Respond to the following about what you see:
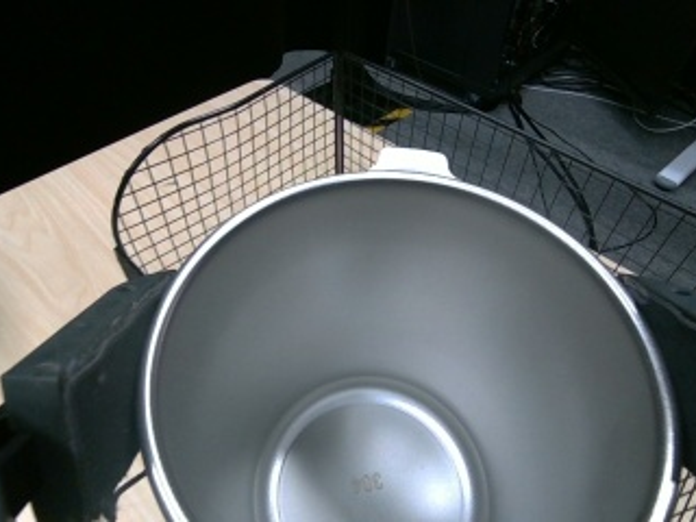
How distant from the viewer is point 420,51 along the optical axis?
5.292 feet

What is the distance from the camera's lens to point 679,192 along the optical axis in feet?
4.428

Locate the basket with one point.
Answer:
[246,140]

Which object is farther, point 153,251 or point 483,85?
point 483,85

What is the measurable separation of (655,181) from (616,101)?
17.79 inches

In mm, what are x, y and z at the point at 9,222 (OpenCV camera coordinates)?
(-329, -37, 458)

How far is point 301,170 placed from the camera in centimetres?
51.3

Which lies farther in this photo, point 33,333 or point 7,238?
point 7,238

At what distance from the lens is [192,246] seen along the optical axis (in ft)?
1.440

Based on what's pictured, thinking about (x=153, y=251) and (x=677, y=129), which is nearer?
(x=153, y=251)

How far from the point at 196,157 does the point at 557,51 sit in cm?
162.1

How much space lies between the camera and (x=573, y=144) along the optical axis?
1498 millimetres

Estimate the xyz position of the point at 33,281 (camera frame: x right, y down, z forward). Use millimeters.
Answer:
(-274, 18, 411)

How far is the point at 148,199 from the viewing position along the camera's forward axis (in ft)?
1.580

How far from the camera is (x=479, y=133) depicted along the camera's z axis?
1.542 meters

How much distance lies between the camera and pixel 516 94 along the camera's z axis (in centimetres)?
168.0

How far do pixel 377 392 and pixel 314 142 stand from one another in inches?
17.77

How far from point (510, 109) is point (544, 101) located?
0.136 meters
